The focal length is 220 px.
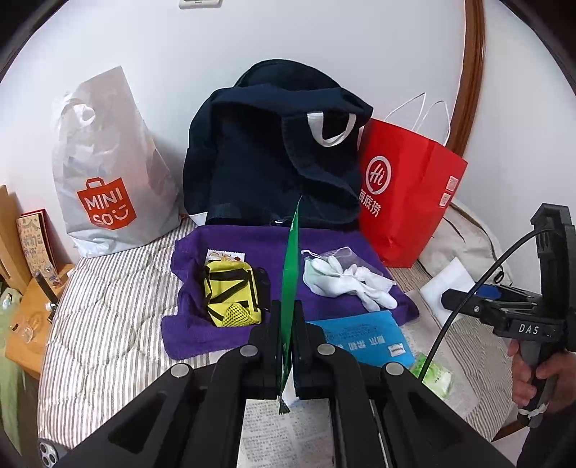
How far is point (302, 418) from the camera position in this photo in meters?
0.196

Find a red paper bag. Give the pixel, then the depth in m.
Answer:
(406, 193), 0.350 m

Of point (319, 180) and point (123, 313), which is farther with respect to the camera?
point (319, 180)

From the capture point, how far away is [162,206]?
0.353m

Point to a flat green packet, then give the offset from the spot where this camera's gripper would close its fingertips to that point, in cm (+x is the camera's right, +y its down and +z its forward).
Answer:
(288, 288), offset (0.2, -1.6, -2.5)

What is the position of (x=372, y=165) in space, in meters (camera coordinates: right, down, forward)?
(0.193, -0.185, 0.432)

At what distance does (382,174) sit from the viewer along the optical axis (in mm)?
404

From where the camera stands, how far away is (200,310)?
0.262 metres

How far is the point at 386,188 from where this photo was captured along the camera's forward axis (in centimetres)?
39.5

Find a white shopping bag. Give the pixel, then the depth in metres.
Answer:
(105, 169), 0.208 metres

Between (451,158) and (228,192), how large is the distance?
431 millimetres

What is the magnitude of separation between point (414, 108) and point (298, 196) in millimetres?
441

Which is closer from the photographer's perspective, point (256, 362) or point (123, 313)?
point (256, 362)

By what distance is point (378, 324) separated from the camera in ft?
0.813

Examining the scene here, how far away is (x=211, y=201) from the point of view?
0.402 m

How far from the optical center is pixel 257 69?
333 mm

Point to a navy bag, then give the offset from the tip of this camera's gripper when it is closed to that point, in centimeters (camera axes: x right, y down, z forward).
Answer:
[265,151], offset (-3.6, -22.8, 27.1)

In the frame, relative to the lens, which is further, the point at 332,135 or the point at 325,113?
the point at 332,135

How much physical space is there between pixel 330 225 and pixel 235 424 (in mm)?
402

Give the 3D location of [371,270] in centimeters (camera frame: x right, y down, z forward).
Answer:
(16.0, 3.7, 38.4)

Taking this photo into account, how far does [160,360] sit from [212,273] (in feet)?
0.474
